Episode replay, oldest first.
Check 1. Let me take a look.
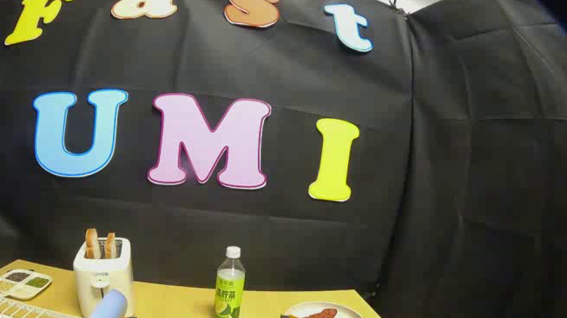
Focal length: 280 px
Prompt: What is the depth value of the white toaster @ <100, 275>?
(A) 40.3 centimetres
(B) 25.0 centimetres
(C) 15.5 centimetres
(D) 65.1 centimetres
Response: (A)

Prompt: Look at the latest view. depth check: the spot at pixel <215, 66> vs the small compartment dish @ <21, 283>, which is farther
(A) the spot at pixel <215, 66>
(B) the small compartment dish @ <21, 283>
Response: (A)

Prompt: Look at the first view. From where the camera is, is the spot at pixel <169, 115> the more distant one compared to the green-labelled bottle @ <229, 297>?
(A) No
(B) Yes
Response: (B)

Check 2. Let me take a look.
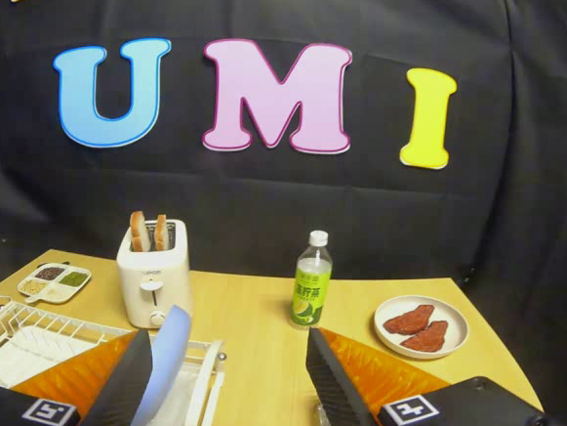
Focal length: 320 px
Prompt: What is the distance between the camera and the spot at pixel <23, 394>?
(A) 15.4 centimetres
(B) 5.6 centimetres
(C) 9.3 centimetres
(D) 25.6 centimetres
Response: (B)

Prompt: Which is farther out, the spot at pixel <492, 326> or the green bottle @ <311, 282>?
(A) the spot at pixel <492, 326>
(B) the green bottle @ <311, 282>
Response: (A)

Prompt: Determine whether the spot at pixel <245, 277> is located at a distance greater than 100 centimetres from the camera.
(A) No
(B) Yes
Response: (A)

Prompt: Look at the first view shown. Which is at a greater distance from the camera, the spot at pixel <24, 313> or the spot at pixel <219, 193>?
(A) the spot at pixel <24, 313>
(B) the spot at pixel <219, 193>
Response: (B)

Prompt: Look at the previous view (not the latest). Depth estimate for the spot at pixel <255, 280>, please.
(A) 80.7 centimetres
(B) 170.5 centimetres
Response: (A)

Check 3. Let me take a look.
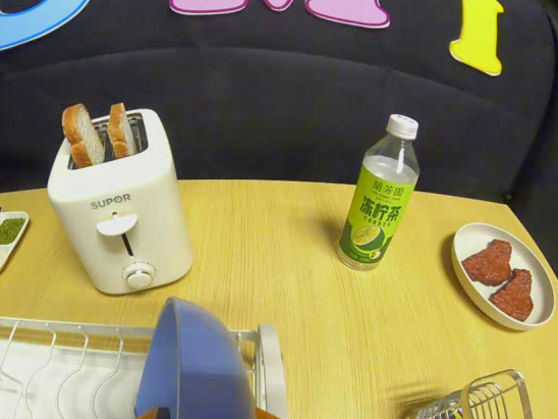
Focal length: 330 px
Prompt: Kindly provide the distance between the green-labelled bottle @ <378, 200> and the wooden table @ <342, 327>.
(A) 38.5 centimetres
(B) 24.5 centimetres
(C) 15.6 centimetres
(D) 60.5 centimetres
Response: (C)

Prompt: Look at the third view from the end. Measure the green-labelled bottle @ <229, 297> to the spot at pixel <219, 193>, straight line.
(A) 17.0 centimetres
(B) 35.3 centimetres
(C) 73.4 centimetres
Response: (B)

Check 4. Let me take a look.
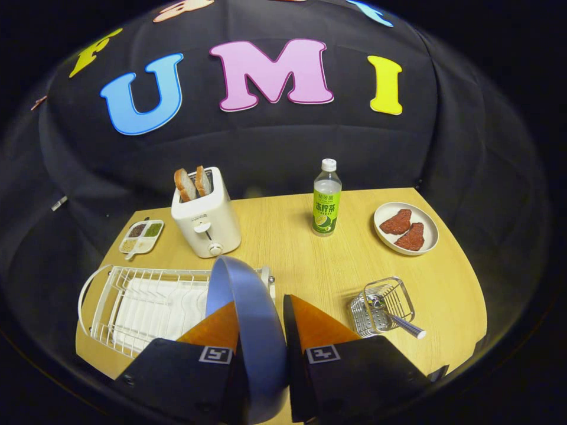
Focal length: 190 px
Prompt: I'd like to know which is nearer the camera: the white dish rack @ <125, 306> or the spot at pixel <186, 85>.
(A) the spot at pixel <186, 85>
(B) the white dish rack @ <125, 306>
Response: (B)

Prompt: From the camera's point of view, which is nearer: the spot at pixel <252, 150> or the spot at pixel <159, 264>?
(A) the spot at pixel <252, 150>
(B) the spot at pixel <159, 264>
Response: (B)

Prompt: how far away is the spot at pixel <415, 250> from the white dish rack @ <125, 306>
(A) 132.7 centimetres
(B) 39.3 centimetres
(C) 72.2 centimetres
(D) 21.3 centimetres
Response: (C)

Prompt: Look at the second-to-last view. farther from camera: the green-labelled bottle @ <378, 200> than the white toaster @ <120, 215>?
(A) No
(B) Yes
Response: (B)

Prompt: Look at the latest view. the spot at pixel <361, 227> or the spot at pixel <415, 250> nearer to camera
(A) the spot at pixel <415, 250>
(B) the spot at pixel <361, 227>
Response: (A)

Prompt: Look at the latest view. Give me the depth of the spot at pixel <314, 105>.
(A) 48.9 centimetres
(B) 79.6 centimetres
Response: (A)

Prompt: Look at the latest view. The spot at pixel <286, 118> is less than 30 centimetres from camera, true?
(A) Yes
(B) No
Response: (B)

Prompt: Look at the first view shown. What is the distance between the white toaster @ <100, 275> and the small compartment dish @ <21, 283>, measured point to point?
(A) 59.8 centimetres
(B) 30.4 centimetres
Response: (B)

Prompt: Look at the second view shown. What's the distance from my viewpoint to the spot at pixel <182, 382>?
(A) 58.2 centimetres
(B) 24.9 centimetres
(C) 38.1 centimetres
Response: (C)

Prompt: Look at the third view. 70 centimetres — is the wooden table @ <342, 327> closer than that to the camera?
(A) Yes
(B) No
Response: (A)

